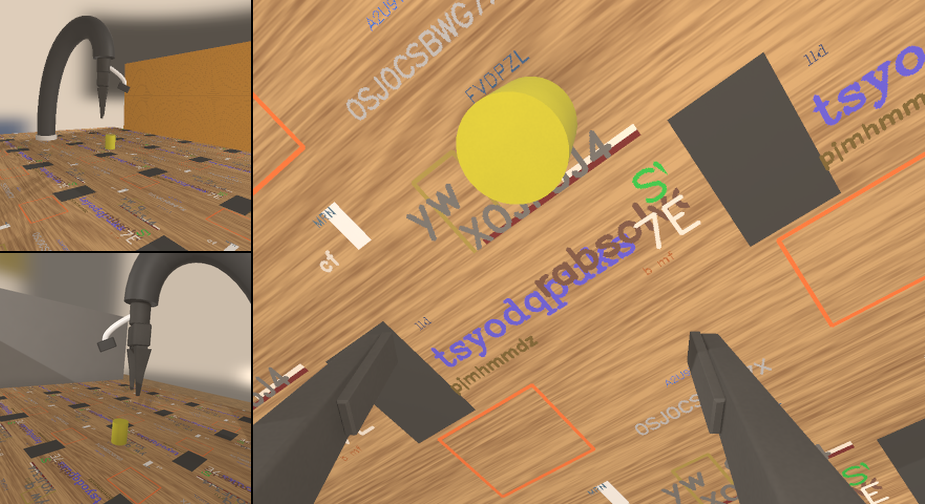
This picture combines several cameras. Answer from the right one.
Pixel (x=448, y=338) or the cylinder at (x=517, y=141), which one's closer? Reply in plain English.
Checking the cylinder at (x=517, y=141) against pixel (x=448, y=338), the one with less depth is the cylinder at (x=517, y=141).

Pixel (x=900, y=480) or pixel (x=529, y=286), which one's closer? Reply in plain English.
Checking pixel (x=529, y=286) against pixel (x=900, y=480), the one with less depth is pixel (x=529, y=286).

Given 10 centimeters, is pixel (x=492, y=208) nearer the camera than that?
No

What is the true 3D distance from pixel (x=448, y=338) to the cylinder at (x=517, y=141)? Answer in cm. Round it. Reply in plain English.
Pixel (x=448, y=338) and the cylinder at (x=517, y=141) sit about 13 centimeters from each other.

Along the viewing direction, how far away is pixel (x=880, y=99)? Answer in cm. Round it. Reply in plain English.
Pixel (x=880, y=99) is at a depth of 20 centimeters.

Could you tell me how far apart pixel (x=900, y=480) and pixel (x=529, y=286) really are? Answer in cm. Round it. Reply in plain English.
From pixel (x=900, y=480) to pixel (x=529, y=286) it is 25 centimeters.

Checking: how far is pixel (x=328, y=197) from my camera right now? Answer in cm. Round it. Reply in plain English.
Pixel (x=328, y=197) sits 23 centimeters from the camera.

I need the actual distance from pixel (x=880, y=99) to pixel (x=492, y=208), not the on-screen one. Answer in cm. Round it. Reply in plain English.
Measured point to point, pixel (x=880, y=99) and pixel (x=492, y=208) are 17 centimeters apart.

